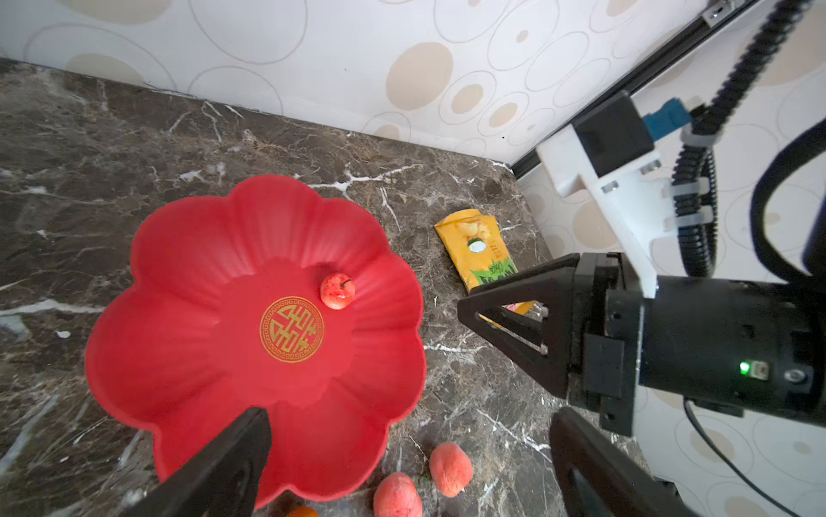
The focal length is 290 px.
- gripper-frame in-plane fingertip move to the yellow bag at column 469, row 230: 10.1 cm right; 9.2 cm down
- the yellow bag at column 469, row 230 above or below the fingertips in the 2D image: above
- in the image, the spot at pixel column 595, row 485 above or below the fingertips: below
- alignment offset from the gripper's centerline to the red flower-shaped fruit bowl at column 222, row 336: 15.8 cm left; 7.8 cm down
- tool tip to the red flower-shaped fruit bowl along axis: 12.8 cm
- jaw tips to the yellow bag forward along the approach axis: 38.8 cm
